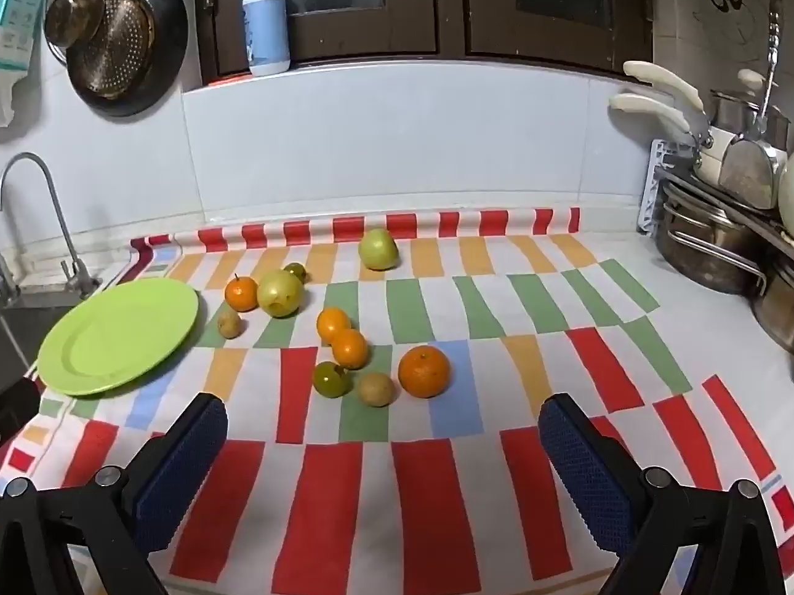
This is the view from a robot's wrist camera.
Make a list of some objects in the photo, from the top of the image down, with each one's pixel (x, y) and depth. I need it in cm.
green apple: [377, 249]; 44.8 cm
green apple: [280, 291]; 37.3 cm
orange fruit: [240, 294]; 39.3 cm
orange fruit: [330, 320]; 34.4 cm
small brown fruit: [230, 325]; 35.8 cm
green plate: [112, 338]; 35.6 cm
orange fruit: [349, 349]; 31.4 cm
orange fruit: [423, 371]; 28.1 cm
small green fruit: [330, 380]; 28.8 cm

